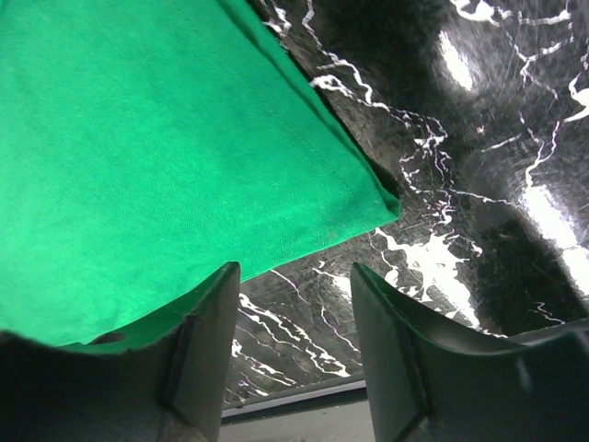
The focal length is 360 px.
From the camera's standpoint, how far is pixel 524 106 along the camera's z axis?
14.2 centimetres

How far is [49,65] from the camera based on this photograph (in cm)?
16.6

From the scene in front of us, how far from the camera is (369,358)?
116 millimetres

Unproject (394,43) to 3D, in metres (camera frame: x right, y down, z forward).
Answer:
(0.037, -0.069, 0.136)

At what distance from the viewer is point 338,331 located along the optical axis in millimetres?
271

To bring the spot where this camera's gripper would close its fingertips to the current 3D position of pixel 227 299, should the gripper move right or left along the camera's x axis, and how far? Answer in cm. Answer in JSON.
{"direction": "left", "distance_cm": 2.3}

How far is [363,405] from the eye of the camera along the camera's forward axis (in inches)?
13.41

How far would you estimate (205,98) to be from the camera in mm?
163

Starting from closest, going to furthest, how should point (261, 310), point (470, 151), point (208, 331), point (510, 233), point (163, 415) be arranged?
point (163, 415) → point (208, 331) → point (470, 151) → point (510, 233) → point (261, 310)

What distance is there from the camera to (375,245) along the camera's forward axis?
0.676 feet

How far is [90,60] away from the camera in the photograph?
0.16 meters

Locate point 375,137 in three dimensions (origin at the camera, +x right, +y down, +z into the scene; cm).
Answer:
(3.5, -3.9, 16.3)

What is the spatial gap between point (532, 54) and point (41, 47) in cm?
20.5

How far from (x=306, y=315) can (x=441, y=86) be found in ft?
0.58

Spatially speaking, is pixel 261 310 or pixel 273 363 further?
pixel 273 363

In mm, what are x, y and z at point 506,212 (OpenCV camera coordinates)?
(103, -6, 176)

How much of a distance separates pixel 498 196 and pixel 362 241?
73 millimetres

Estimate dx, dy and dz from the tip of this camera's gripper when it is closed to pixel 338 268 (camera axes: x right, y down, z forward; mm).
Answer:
(27, 8, 75)

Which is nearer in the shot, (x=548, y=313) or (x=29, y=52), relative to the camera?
(x=29, y=52)

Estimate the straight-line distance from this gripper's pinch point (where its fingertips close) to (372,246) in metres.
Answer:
0.07

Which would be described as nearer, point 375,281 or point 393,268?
point 375,281

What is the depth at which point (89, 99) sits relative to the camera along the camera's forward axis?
6.87 inches

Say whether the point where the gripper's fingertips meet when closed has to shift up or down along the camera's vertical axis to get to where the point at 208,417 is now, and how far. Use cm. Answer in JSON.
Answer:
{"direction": "down", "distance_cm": 3.4}

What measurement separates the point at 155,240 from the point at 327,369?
0.18 metres

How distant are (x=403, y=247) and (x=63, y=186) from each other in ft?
0.68

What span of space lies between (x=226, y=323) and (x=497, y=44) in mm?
140

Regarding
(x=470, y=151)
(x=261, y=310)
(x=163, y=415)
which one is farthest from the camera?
(x=261, y=310)
